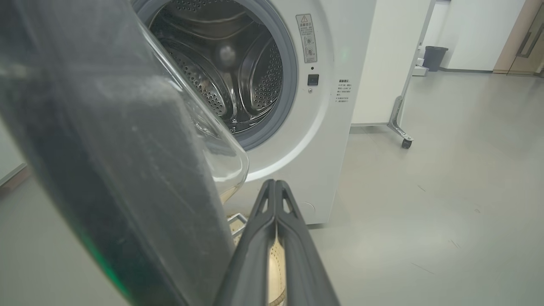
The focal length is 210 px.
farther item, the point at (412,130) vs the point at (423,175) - The point at (412,130).
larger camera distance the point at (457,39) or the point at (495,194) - The point at (457,39).
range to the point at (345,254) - 608 mm.
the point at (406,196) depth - 801 mm.
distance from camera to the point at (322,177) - 543 mm.
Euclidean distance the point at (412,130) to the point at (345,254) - 1054 mm.
